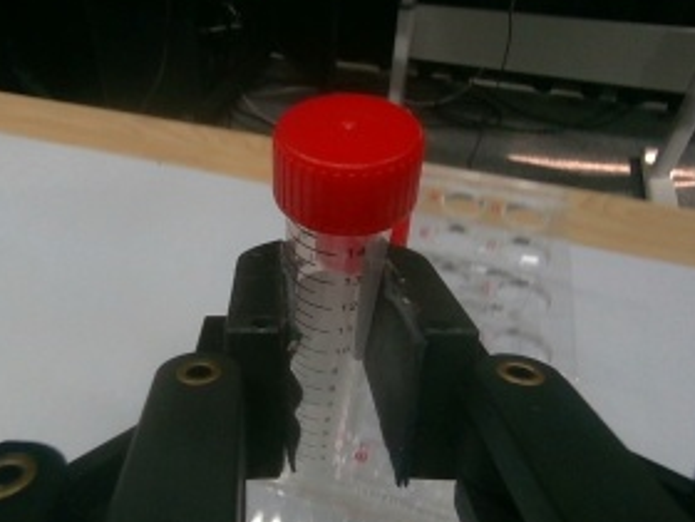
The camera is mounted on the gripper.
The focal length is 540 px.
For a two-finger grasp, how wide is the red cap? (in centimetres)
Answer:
Around 1.6 centimetres
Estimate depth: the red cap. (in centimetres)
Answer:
Around 6.2 centimetres
